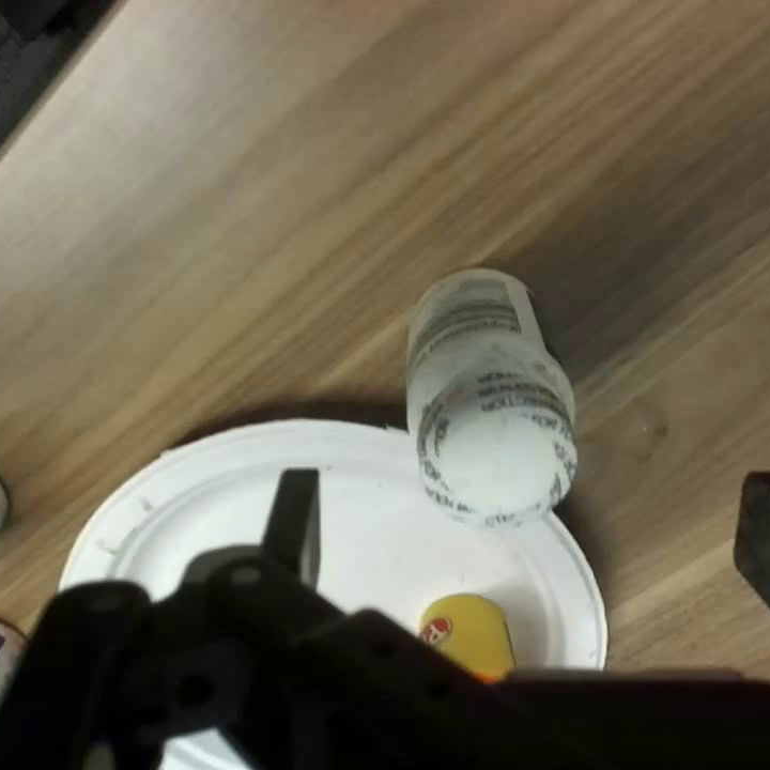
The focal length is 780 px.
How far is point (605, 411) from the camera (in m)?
0.282
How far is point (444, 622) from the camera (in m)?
0.313
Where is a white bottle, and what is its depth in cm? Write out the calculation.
Pixel: (493, 406)
Endpoints: (406, 419), (566, 375)
Apparent size = sqrt((566 - 406)^2 + (419 - 375)^2) = 166 px
True size ≈ 4.4 cm
Depth = focal length * true size / apparent size = 780 * 4.4 / 166 = 20.7 cm
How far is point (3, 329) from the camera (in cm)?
27.6
